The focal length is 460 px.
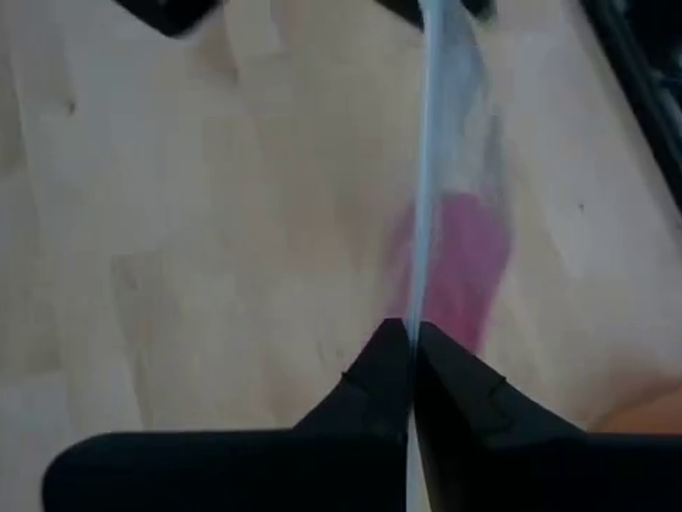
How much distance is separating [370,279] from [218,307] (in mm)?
116

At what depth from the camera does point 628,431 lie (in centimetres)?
30.0

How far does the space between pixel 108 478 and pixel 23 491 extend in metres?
0.355

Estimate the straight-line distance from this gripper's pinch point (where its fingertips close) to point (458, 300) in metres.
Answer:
0.263

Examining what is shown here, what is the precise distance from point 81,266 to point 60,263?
15 millimetres

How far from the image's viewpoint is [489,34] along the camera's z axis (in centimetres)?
43.0

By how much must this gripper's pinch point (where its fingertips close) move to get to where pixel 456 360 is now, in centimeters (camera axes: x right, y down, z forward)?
(0.4, 0.0, -2.7)

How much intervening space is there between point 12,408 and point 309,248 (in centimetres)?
22.9

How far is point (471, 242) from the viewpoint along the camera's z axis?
37.3cm

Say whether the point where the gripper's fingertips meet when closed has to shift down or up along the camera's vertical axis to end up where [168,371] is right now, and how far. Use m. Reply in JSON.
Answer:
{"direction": "down", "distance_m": 0.063}

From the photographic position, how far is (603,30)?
17.04 inches

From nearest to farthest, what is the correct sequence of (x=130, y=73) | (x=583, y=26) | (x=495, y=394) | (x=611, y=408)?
(x=495, y=394), (x=611, y=408), (x=130, y=73), (x=583, y=26)

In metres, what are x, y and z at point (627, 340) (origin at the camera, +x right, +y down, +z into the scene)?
(0.234, 0.069, 0.362)

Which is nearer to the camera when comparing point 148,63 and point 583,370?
point 583,370

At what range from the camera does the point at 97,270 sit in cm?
34.7

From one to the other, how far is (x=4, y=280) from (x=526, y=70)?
1.520 feet

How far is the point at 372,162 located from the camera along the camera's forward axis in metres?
0.386

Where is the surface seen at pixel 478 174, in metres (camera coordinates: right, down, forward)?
(0.118, -0.070, 0.390)

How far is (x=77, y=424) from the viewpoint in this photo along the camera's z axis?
0.320 meters

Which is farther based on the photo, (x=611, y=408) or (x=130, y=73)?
(x=130, y=73)

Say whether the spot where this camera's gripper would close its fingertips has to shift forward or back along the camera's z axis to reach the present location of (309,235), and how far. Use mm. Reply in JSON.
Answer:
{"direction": "forward", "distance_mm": 258}

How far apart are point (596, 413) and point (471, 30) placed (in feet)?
1.158

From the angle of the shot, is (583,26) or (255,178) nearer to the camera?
(255,178)

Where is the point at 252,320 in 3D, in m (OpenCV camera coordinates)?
(-0.065, 0.048, 0.346)

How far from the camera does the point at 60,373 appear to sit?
32.7cm

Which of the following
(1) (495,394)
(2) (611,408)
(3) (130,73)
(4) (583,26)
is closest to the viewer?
(1) (495,394)

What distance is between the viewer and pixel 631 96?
0.420 metres
